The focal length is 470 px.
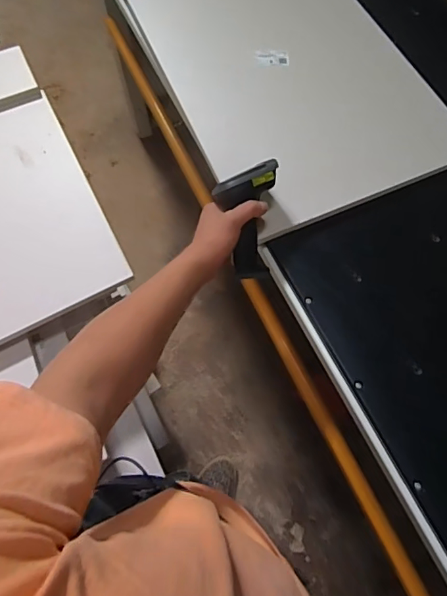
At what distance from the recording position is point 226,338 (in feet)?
5.312

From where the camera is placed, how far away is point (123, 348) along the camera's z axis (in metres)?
0.479

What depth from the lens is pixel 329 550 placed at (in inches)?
55.57

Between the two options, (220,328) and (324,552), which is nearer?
(324,552)

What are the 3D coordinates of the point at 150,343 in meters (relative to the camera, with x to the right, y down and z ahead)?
(-0.075, 0.044, 0.515)

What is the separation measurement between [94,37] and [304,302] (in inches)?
79.82

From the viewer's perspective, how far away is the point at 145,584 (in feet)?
0.918

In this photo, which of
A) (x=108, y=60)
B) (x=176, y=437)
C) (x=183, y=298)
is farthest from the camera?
(x=108, y=60)

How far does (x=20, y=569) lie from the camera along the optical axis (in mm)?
222

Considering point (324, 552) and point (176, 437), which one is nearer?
point (324, 552)

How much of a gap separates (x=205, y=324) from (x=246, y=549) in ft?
3.669

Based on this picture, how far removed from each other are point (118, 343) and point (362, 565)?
4.151 feet

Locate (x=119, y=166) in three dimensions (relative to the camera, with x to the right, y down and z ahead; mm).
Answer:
(-425, -547, 1879)

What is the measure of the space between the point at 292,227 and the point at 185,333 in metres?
1.004

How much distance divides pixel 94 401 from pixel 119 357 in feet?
0.172

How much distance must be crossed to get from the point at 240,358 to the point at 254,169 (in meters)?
1.053

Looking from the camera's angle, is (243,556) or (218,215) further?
(218,215)

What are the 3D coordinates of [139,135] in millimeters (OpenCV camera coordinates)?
(-351, -691, 1897)

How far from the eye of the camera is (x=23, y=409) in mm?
350

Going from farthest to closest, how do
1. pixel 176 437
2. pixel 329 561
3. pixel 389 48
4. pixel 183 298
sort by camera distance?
pixel 176 437 → pixel 329 561 → pixel 389 48 → pixel 183 298

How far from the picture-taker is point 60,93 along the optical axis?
1.908 meters

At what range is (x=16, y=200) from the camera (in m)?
0.890

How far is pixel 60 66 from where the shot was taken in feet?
6.287
